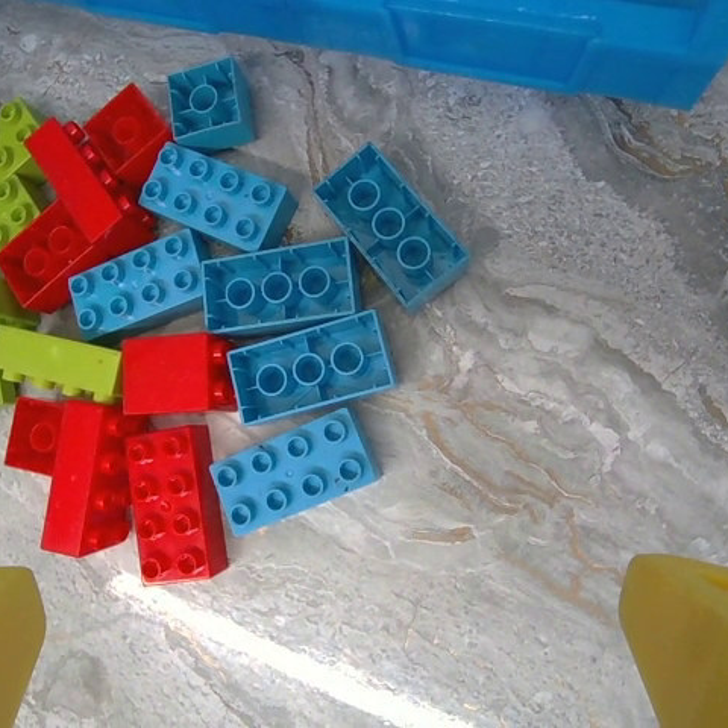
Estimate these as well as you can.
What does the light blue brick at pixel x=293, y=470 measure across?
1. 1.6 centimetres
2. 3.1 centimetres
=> 2
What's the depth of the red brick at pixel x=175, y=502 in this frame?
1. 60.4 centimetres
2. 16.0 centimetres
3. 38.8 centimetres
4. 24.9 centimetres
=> 4
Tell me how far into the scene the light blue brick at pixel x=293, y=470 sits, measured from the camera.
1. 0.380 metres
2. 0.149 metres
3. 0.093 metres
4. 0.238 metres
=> 4
